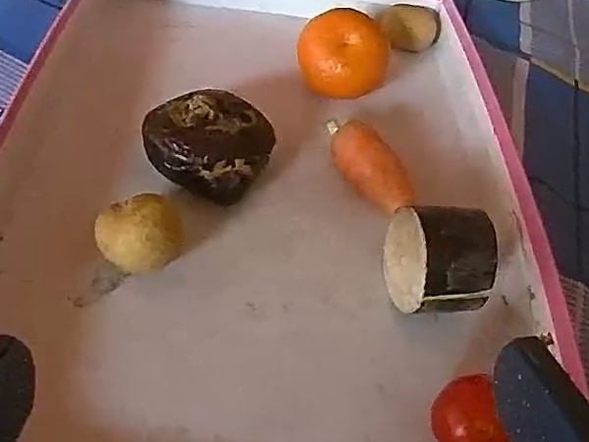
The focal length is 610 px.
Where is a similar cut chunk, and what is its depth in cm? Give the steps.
Location: (442, 258)
Edges: (439, 206), (443, 312)
Apparent span = √((443 - 439)² + (312 - 206)²) = 106 px
Physical span ≈ 3.3 cm
Depth = focal length × physical span / apparent span = 610 × 3.3 / 106 = 19.0 cm
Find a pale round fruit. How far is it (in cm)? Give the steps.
Location: (139, 232)
Edges: (99, 250), (180, 220)
Apparent span = √((180 - 99)² + (250 - 220)²) = 86 px
Physical span ≈ 2.7 cm
Depth = focal length × physical span / apparent span = 610 × 2.7 / 86 = 19.2 cm
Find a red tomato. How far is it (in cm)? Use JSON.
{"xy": [466, 415], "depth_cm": 14.9}
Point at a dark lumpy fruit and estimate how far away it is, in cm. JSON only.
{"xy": [208, 146], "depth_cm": 20.8}
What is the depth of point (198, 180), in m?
0.21
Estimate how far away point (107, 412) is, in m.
0.16
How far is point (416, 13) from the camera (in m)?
0.30
